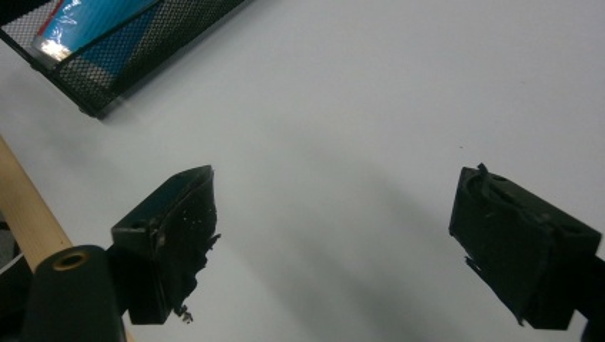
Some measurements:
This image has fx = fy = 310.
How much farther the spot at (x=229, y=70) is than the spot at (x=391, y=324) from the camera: 12.4cm.
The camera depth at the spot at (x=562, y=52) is 25.2cm.
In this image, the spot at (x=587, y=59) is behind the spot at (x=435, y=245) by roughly 5.6cm.
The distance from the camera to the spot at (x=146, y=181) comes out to 24.2cm.
